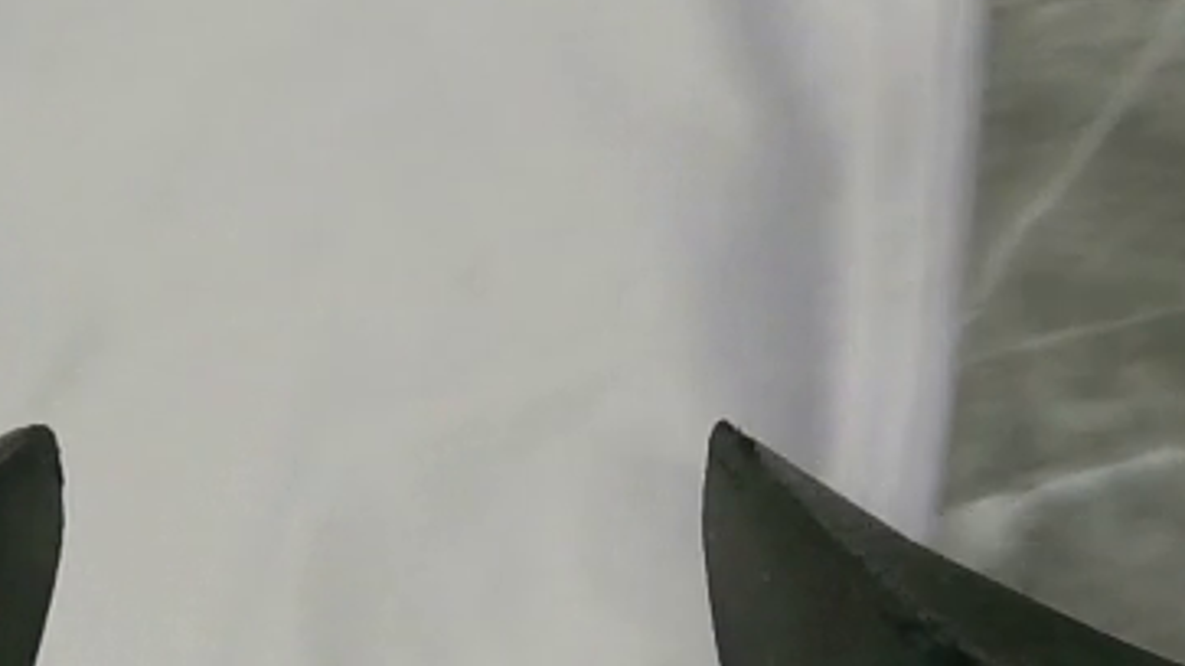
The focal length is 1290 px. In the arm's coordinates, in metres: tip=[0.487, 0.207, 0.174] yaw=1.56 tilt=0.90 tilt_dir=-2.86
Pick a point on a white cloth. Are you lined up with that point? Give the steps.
White cloth: at (390, 128)
Going straight down, the gripper lands at: (634, 368)
Error right in the picture ~ -0.060 m
Error up in the picture ~ 0.056 m
Picture right, in the arm's axes = (cos(yaw), sin(yaw)) = (cos(1.56), sin(1.56)) = (0.011, 1.000)
Picture up, in the arm's axes = (-sin(yaw), cos(yaw)) = (-1.000, 0.011)
Move = error right * picture right + error up * picture up = -0.060 * (0.011, 1.000) + 0.056 * (-1.000, 0.011) = (-0.057, -0.059) m
Goal = tip + move = (0.487, 0.207) + (-0.057, -0.059) = (0.430, 0.148) m
Length of the move = sqrt((-0.057)**2 + (-0.059)**2) = 0.082 m
Lined up (within 0.02 m)? 0.082 >= 0.02, so no
